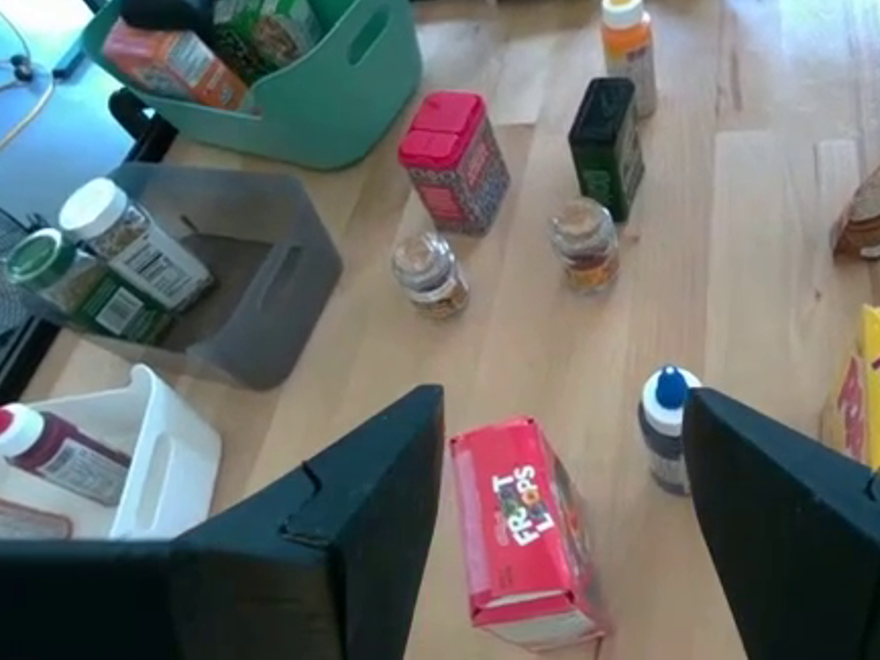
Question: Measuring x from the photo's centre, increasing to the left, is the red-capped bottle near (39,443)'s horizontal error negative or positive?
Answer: positive

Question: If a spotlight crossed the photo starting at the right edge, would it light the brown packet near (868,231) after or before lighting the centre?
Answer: before

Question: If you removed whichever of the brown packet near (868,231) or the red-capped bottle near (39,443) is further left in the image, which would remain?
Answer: the brown packet

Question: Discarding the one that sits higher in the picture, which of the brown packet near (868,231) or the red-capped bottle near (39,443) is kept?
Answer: the red-capped bottle

